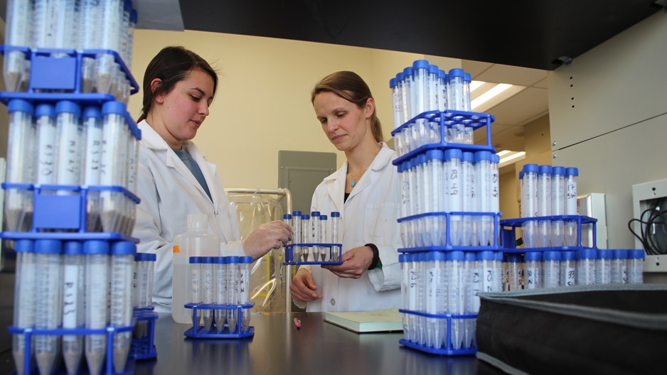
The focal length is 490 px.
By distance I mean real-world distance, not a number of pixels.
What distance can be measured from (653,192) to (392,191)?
3.40ft

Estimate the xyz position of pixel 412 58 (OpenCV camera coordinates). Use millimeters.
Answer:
(553, -909, 3445)

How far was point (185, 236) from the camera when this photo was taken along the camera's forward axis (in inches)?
46.5

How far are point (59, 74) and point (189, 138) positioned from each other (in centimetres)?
132

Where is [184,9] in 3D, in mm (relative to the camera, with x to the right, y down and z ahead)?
(-310, -370, 1017)

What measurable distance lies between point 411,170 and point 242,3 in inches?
19.7

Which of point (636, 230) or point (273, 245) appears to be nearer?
point (636, 230)

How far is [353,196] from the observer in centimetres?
212

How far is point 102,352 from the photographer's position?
0.56 metres

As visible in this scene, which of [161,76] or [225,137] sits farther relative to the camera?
[225,137]

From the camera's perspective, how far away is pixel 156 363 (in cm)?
73

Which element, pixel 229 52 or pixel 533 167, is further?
pixel 229 52

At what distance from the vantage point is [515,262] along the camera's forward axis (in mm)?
983

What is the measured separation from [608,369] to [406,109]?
0.55 metres

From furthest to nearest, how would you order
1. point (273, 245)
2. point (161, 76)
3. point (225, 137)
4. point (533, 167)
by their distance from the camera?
point (225, 137) > point (161, 76) > point (273, 245) > point (533, 167)

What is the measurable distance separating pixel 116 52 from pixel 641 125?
1.12 meters

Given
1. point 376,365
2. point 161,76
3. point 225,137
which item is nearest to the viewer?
point 376,365

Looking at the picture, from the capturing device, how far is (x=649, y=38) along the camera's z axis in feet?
3.67

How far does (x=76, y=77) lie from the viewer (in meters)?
0.57

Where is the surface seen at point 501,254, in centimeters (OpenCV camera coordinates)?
(27, 11, 80)

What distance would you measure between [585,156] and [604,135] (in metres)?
0.08

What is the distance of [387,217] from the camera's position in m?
1.93

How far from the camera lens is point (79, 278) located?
1.83ft
